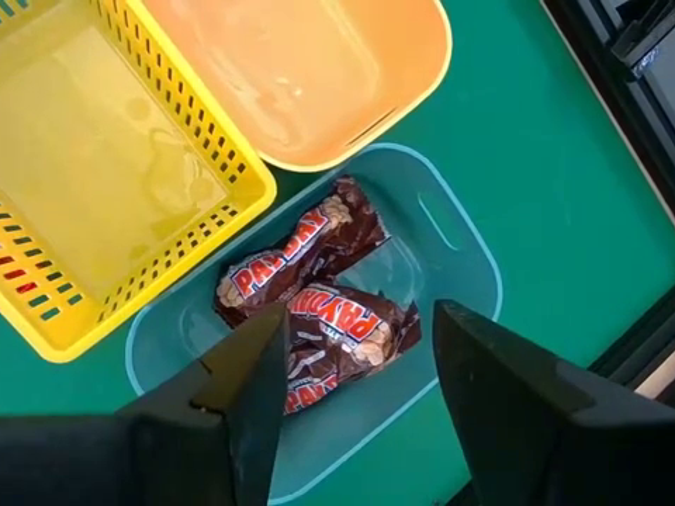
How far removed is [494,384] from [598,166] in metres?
0.269

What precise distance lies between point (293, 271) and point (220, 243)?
35 mm

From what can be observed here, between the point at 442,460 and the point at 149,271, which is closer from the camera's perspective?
the point at 149,271

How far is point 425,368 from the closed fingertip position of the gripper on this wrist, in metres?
0.120

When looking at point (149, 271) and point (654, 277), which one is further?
point (654, 277)

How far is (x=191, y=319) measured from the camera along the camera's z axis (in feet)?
0.764

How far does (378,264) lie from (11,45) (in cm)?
21.1

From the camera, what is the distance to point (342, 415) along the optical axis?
223 mm

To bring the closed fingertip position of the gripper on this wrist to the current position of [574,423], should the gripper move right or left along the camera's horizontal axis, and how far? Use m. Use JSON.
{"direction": "right", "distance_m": 0.025}

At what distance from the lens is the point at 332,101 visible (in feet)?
0.803

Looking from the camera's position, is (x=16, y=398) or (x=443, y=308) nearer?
(x=443, y=308)

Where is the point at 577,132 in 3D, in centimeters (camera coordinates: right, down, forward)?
(14.9, -7.5, 29.0)

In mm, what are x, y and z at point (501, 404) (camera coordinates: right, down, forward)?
(27, 25, 76)

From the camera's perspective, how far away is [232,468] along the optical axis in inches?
2.41

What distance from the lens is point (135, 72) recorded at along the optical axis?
22.0cm

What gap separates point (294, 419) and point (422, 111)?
0.184m

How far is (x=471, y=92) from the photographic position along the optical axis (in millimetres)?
272

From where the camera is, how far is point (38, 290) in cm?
18.4

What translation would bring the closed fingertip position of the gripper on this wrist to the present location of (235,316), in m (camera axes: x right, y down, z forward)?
(-0.054, 0.012, 0.107)

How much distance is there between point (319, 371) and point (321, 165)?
93mm

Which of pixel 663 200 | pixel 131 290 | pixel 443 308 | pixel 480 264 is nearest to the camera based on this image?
pixel 443 308

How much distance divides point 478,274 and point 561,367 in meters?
0.151

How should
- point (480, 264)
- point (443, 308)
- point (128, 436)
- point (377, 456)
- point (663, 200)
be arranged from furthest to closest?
1. point (663, 200)
2. point (377, 456)
3. point (480, 264)
4. point (443, 308)
5. point (128, 436)

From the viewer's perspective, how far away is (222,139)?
199 mm

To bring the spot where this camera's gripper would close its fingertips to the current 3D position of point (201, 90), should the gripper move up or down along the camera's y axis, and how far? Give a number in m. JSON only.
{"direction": "up", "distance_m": 0.082}

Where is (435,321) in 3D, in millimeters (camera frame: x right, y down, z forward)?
(22, 16, 107)

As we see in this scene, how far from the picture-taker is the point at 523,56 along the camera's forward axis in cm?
27.9
